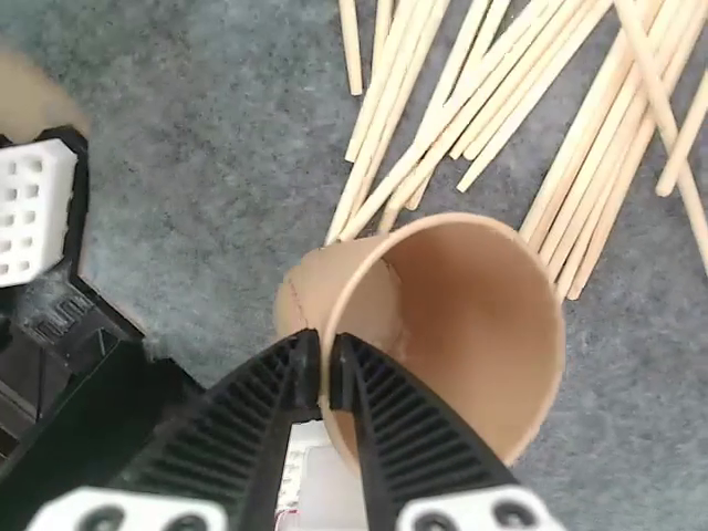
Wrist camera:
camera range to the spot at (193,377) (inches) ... 9.6
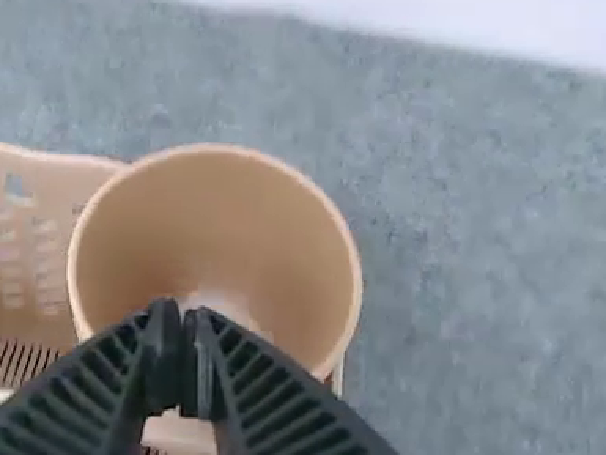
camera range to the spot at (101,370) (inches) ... 4.3
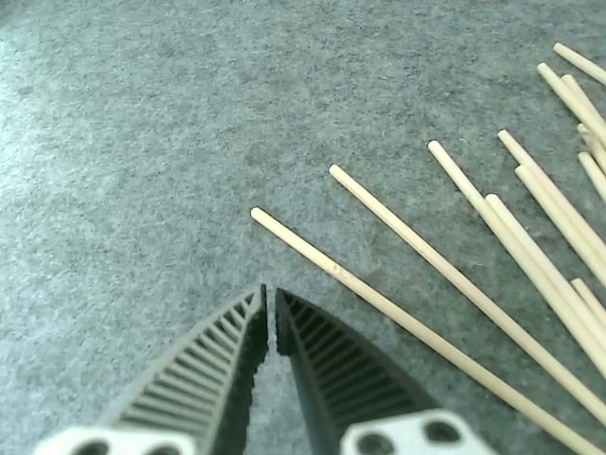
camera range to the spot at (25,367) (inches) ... 7.3
